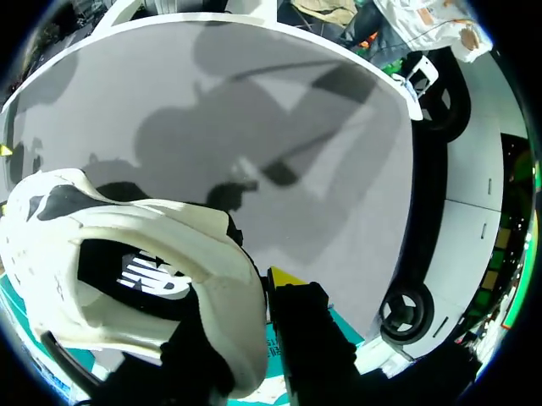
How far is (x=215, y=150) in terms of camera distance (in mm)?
249

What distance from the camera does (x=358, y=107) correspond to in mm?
316

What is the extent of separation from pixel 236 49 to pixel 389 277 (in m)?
0.735

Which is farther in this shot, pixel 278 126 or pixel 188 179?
pixel 278 126

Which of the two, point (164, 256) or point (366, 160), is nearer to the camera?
point (164, 256)

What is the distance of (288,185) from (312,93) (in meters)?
0.182

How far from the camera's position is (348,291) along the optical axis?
0.388 meters

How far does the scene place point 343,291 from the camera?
1.251 feet

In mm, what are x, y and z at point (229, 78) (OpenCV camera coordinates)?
(-56, -200, 235)

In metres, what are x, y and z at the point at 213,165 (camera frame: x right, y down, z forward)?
(-0.075, -0.054, 0.252)

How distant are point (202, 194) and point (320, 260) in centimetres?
25.5

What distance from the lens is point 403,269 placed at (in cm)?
180.6

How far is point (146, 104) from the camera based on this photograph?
0.202 meters

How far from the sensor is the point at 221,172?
25.7cm

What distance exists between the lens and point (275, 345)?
0.263 m

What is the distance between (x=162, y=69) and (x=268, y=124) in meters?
0.210

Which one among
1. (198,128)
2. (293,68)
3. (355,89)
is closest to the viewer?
(198,128)

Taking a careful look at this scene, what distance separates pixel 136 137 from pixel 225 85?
161mm

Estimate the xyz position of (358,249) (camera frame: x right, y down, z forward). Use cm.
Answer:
(22.0, 11.2, 37.0)

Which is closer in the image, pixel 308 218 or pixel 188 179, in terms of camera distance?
pixel 188 179

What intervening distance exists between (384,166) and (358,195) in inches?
4.67

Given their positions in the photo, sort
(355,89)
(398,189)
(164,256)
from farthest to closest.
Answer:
(398,189) > (355,89) > (164,256)

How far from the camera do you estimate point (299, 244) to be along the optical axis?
0.316 metres
